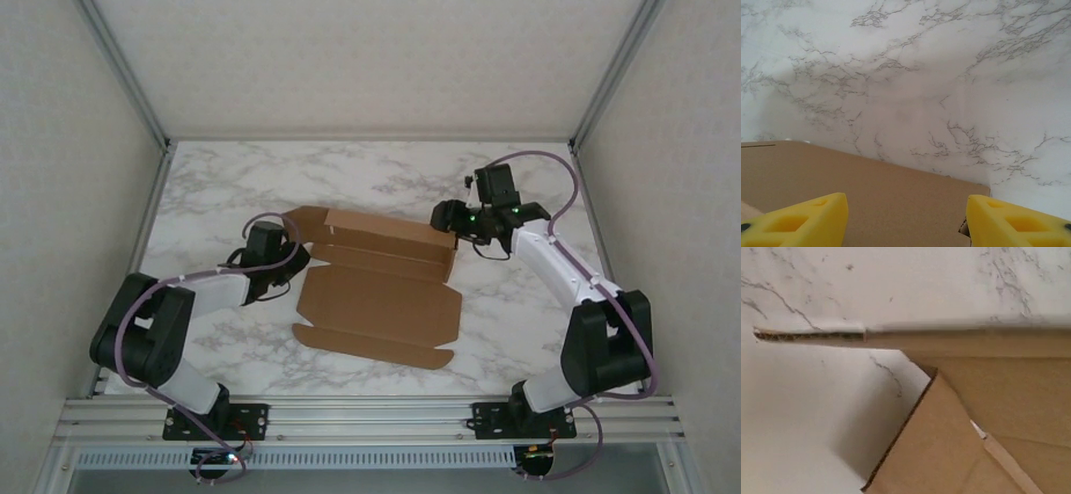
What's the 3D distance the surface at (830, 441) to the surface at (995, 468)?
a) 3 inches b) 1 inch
a
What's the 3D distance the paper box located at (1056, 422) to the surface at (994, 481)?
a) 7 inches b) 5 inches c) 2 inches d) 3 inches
c
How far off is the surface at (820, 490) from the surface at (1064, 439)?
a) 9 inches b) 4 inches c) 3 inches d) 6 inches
c
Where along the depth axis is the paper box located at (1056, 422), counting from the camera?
5 inches
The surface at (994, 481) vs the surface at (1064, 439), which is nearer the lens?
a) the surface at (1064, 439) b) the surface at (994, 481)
a
